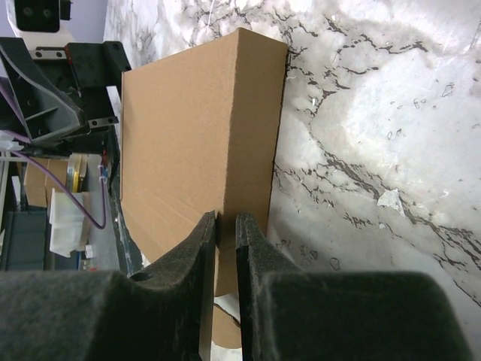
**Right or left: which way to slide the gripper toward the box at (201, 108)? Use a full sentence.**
With respect to the fingers, the box at (201, 108) is located on the left.

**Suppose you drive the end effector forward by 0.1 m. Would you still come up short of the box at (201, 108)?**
No.

